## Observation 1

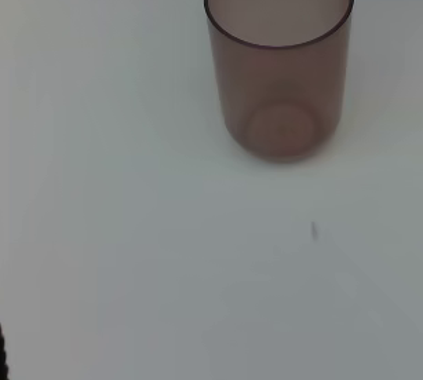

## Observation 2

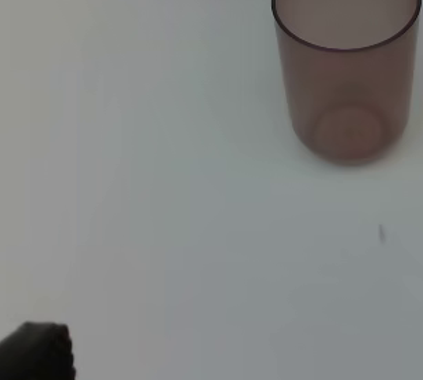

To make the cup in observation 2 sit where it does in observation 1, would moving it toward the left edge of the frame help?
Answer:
Yes.
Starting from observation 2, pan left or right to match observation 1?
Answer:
Right.
